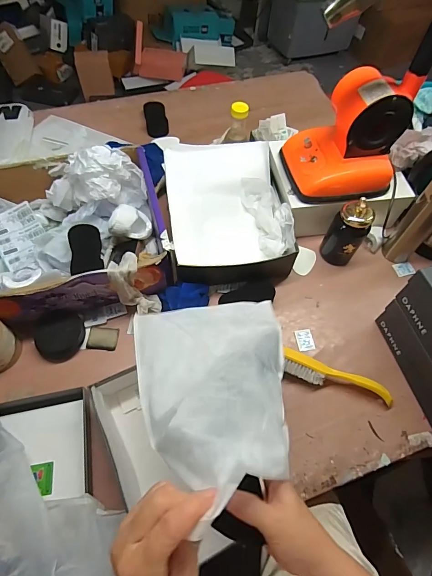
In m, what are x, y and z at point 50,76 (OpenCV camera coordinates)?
(-1.078, -1.375, 2.243)

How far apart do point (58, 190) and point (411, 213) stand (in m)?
0.760

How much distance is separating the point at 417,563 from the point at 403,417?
0.620 metres

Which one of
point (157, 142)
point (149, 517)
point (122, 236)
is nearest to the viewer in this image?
point (149, 517)

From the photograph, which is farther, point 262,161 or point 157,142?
point 157,142

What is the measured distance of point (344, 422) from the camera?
25.21 inches

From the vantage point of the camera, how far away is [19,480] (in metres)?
0.518

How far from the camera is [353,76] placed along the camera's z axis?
2.222 feet

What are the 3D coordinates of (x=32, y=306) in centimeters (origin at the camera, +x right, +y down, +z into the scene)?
(-35.9, 3.5, 67.5)

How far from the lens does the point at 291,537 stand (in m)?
0.319

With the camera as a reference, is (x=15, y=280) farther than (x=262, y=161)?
No

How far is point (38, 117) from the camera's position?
1061 millimetres

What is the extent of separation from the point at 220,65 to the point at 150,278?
215.7 centimetres

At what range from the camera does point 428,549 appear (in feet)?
3.190

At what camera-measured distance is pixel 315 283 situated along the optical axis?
79.2 centimetres

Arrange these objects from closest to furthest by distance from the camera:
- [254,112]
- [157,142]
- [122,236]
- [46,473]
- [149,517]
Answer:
[149,517] → [46,473] → [122,236] → [157,142] → [254,112]

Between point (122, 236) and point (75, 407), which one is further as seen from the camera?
point (122, 236)

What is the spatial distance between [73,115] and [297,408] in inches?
41.46

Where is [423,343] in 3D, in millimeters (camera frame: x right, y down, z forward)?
(369, 98, 613)

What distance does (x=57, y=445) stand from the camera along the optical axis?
1.944 feet

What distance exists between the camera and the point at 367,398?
0.664 metres

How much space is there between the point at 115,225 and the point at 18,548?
1.811 feet

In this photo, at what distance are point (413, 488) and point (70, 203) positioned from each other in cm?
121.7
